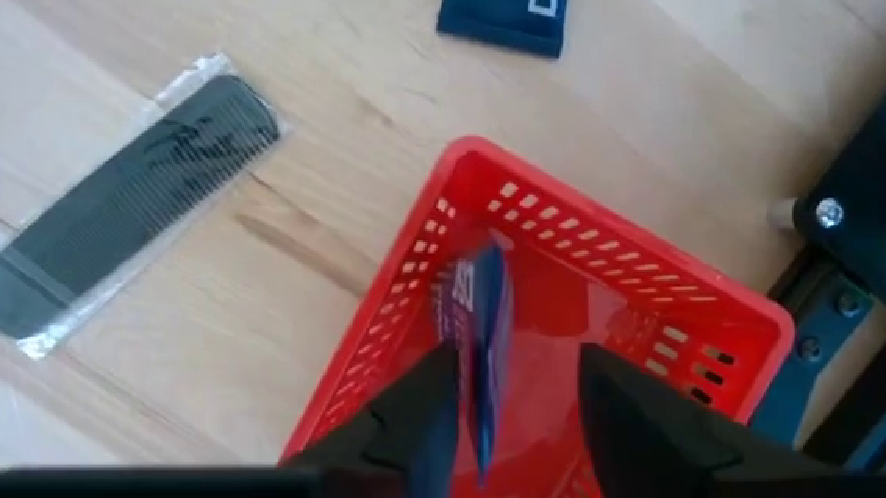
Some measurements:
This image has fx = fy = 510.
* **Hand cam up/down from the tool axis for the wrapped comb @ [127, 186]:** up
* **tool-frame up/down offset to the red tray @ [635, 256] (centimeters; positive means up):** 0.9
* **the wrapped comb @ [127, 186] lateral displacement from the fingertips (centimeters; positive means left):** 13.7
